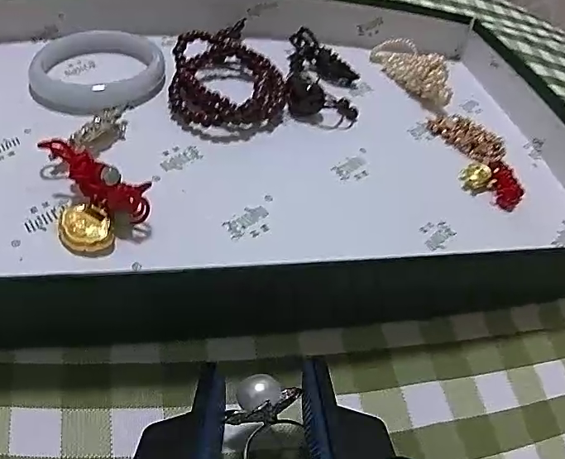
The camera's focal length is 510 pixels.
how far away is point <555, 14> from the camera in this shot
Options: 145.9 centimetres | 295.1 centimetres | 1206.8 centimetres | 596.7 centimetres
145.9 centimetres
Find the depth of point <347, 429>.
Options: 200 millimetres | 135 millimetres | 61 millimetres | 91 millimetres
91 millimetres
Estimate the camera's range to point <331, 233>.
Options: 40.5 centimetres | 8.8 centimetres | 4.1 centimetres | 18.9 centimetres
18.9 centimetres
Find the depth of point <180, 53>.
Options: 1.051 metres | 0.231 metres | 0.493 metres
0.231 metres
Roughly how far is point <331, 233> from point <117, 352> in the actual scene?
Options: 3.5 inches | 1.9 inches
3.5 inches
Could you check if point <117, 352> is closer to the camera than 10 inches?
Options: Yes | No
Yes
